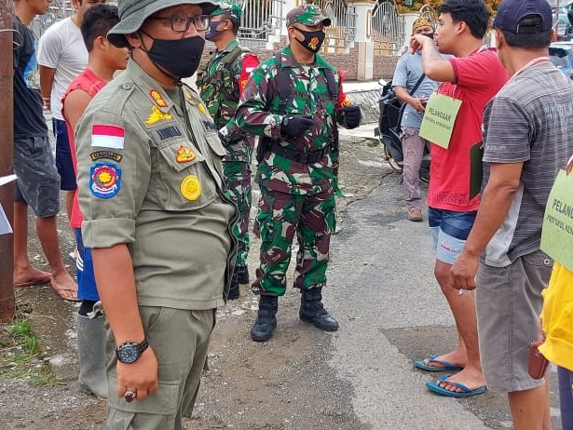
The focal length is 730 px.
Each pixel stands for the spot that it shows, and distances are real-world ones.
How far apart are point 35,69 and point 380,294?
276 cm

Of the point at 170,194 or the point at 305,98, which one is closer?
the point at 170,194

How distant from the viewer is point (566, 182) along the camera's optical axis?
1.88 m

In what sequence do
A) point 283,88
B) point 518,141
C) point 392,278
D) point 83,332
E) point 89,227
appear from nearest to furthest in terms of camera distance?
point 89,227 → point 518,141 → point 83,332 → point 283,88 → point 392,278

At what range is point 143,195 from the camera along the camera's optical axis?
2.08 m

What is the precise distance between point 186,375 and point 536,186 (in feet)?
4.97

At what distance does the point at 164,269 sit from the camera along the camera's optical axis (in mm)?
2097

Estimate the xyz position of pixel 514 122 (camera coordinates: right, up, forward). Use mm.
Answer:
(859, 350, 2748)

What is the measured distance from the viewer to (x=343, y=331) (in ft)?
14.8

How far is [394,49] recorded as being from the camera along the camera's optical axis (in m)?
18.2

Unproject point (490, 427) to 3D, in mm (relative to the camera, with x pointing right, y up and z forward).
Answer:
(940, -977, 3441)

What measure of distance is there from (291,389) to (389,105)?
537 cm

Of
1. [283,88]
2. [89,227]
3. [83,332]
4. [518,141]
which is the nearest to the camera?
[89,227]

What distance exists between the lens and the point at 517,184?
2.80 meters

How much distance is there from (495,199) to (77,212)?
1.89 metres

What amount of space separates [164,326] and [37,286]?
303cm

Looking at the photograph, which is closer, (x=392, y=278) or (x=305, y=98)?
(x=305, y=98)

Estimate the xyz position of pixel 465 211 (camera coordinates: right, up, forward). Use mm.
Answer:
(881, 18, 3619)

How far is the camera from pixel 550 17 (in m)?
2.82

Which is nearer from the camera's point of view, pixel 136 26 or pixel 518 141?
pixel 136 26

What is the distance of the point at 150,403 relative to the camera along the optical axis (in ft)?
6.86

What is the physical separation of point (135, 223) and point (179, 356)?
0.40 metres

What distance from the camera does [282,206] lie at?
4.35 meters
